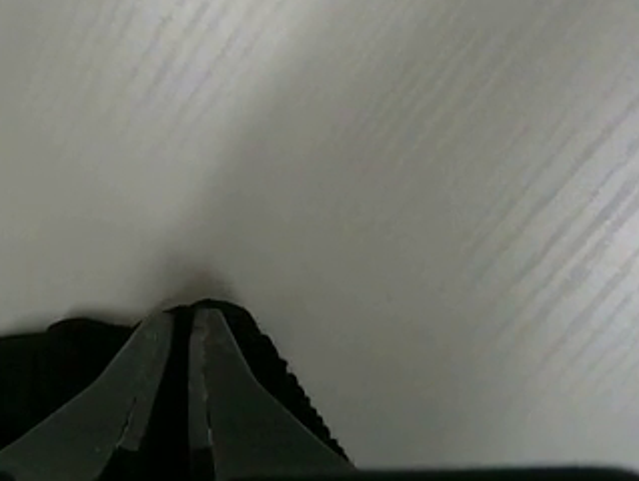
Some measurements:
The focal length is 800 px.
Between point column 439, row 227 and point column 167, row 369, the greater distance from the camera belongs to point column 439, row 227.
The distance between the lens and point column 37, row 81 is 6.2 in.
The range from the camera to point column 511, row 111 is 6.2 in.
A string stretched from point column 167, row 369 to point column 439, row 227 would measure 2.9 in.
The depth of point column 301, row 203 is 6.5 in.
The distance between the lens and point column 373, row 359 is 6.9 in.
The real-world distance between point column 373, row 359 and point column 37, row 81 is approximately 3.7 in.
